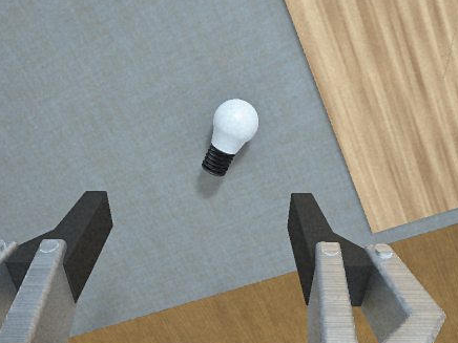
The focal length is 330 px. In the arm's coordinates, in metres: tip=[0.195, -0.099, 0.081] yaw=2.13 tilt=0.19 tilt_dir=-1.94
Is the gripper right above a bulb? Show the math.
Bulb: at (229, 134)
Where the gripper would land: (224, 148)
Error right in the image ≈ 0.004 m
Error up in the image ≈ 0.010 m
Image right, in the arm's axes = (cos(yaw), sin(yaw)) = (cos(2.13), sin(2.13)) = (-0.531, 0.848)
Image up, in the arm's axes = (-sin(yaw), cos(yaw)) = (-0.848, -0.531)
Move = error right × image right + error up × image up = 0.004 × (-0.531, 0.848) + 0.010 × (-0.848, -0.531) = (-0.011, -0.002) m
New position = tip + move = (0.195, -0.099) + (-0.011, -0.002) = (0.184, -0.101) m
Length of the move = √((-0.011)² + (-0.002)²) = 0.011 m
Lined up (within 0.02 m)? 0.011 < 0.02, so yes
